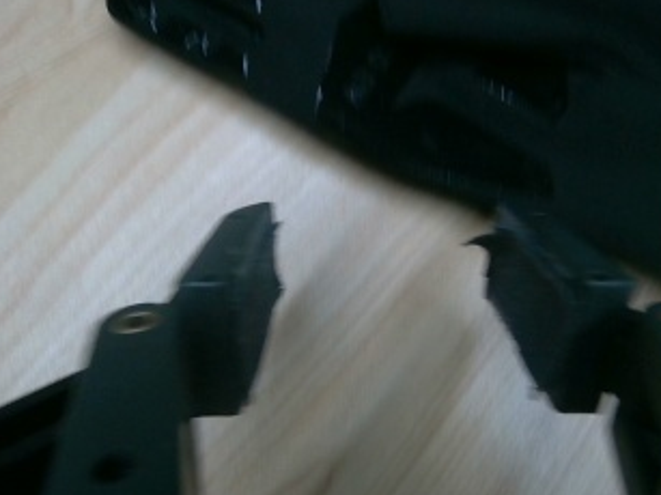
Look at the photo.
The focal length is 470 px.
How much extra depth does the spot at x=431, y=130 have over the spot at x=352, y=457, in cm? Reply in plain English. Approximately 2.5 cm.
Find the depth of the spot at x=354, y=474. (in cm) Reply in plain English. It's roughly 10.2 cm from the lens.
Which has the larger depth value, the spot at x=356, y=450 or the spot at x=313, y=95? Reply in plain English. It's the spot at x=313, y=95.
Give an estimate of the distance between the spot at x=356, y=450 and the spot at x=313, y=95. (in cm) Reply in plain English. It's about 9.4 cm.
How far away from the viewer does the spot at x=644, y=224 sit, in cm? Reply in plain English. Roughly 11.7 cm from the viewpoint.
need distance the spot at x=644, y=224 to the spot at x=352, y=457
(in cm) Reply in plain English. Best guess: 9.4 cm.
